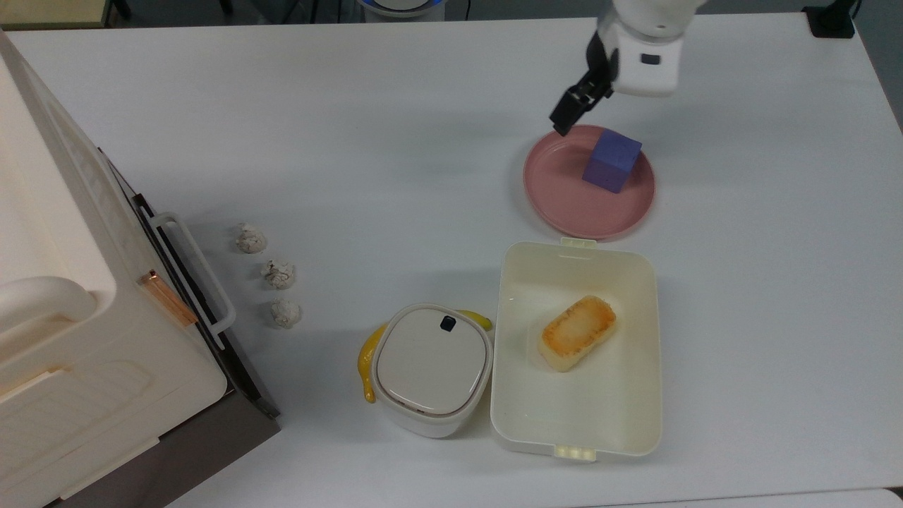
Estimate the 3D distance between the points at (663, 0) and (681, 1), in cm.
1.6
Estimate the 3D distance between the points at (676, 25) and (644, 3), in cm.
4.4
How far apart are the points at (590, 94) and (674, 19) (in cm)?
15.1
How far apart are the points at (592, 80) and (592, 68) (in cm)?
1.5
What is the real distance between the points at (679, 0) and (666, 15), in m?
0.027
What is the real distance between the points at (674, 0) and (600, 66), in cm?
13.7
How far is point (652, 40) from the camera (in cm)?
64.2
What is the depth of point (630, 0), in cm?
62.0
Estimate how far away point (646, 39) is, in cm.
64.2
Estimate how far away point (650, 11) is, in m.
0.613
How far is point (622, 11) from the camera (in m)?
0.634
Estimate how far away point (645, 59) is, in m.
0.644
